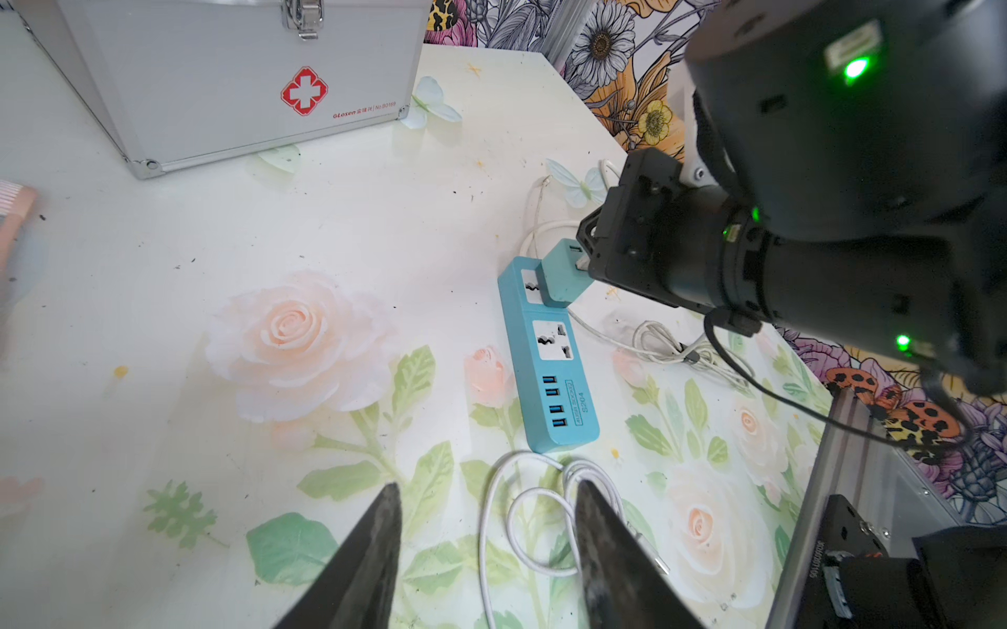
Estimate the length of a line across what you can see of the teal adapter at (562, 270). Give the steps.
Actual size ≈ 4.4 cm
Edges: (547, 255), (583, 291)
Apparent size = sqrt((583 - 547)^2 + (291 - 255)^2) = 51 px
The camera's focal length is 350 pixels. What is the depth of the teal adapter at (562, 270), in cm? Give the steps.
Distance from the camera = focal length * actual size / apparent size = 350 * 4.4 / 51 = 30.2 cm
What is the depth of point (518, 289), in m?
0.317
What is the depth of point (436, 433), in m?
0.258
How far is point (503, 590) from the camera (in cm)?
22.8
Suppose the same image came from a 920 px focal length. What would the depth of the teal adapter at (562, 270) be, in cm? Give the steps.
Distance from the camera = focal length * actual size / apparent size = 920 * 4.4 / 51 = 79.4 cm
